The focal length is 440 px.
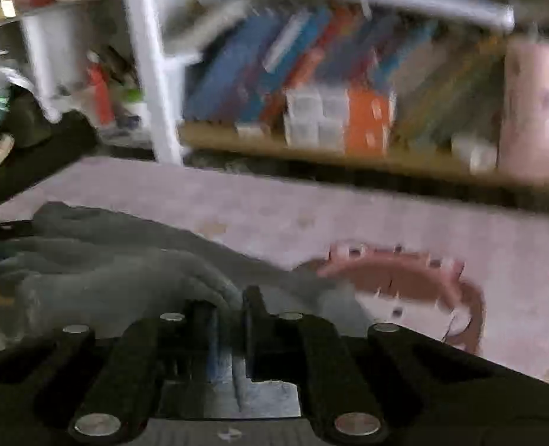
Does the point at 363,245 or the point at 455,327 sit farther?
the point at 363,245

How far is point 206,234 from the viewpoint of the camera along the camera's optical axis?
0.47 metres

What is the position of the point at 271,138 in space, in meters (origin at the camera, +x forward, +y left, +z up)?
(0.630, 0.004, 0.121)

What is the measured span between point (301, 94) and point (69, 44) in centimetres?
66.9

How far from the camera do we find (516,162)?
472 mm

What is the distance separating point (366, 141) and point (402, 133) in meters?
0.06

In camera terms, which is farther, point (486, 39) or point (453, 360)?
point (486, 39)

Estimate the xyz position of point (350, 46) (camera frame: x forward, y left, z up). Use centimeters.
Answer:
(57.2, -11.1, 24.2)

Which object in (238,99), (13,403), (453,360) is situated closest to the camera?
(13,403)

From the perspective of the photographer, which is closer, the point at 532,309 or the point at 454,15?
the point at 532,309

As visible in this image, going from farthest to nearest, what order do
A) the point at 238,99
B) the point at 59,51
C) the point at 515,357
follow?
the point at 59,51 > the point at 238,99 > the point at 515,357

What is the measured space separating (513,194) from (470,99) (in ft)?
0.46

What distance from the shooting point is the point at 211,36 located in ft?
2.10

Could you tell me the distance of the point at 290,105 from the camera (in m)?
0.60

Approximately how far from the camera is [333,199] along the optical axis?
53.0cm

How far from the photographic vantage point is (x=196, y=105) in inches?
28.61

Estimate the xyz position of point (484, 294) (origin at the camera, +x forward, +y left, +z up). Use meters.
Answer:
(0.367, -0.193, -0.067)

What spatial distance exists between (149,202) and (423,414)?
51.8cm

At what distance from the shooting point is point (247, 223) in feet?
1.61

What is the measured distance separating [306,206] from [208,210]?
0.383 ft

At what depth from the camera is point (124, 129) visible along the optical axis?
31.85 inches

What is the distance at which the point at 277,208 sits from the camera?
1.695 feet
